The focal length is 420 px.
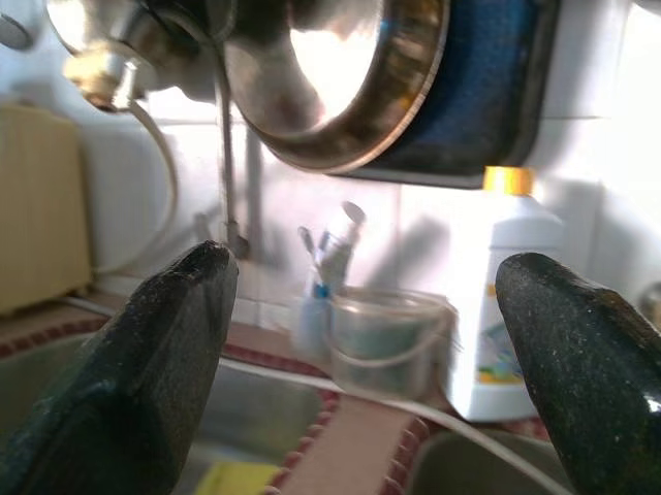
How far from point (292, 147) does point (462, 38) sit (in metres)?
0.19

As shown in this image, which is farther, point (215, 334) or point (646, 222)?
point (646, 222)

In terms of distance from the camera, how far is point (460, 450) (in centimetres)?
36.8

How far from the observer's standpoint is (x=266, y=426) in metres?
0.47

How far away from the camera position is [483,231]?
1.127 ft

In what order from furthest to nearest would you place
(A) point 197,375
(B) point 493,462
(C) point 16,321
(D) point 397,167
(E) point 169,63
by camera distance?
(C) point 16,321 > (E) point 169,63 > (D) point 397,167 > (B) point 493,462 > (A) point 197,375

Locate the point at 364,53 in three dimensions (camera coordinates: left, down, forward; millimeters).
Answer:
(-28, -160, 356)

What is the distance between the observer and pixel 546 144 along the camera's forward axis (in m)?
0.40

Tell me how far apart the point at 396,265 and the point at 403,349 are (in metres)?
0.12

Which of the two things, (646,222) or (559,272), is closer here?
(559,272)

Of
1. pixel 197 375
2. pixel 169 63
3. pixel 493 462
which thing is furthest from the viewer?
pixel 169 63

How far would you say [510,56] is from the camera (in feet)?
1.17

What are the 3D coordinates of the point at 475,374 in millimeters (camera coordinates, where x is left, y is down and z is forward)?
(-126, 118, 360)

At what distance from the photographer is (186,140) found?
1.878 ft

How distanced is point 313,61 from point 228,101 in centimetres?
16.0

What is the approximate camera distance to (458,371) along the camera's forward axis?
14.83 inches

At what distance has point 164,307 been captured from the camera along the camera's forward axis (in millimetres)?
68

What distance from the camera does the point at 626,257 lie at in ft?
1.27

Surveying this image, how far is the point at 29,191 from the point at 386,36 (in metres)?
0.51

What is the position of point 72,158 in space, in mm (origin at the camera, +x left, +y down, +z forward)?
(385, -121, 618)

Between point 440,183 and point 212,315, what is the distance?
380mm

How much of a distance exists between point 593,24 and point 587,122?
84 millimetres

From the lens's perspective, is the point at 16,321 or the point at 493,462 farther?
the point at 16,321
